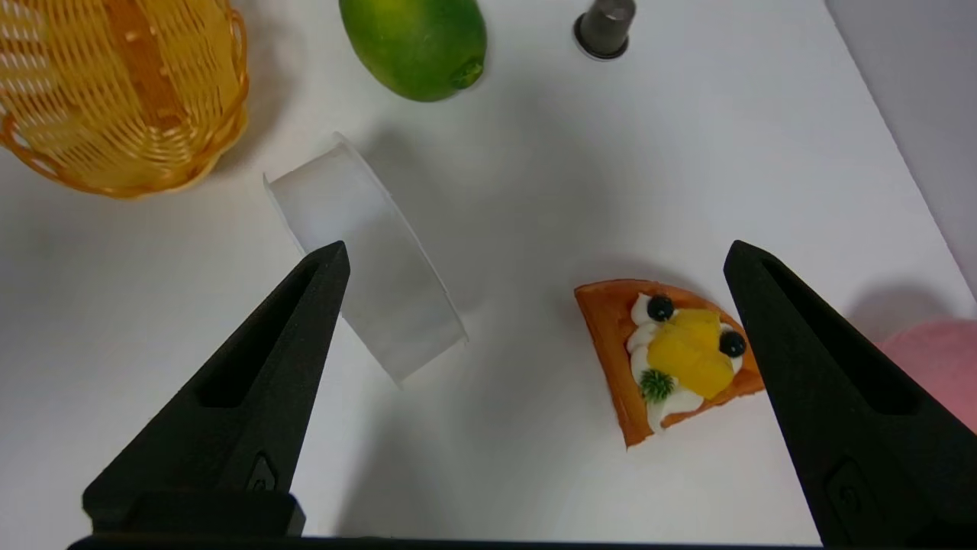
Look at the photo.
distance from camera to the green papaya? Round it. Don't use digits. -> nine inches
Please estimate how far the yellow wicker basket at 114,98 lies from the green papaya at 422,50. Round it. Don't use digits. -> six inches
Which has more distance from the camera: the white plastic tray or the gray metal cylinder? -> the gray metal cylinder
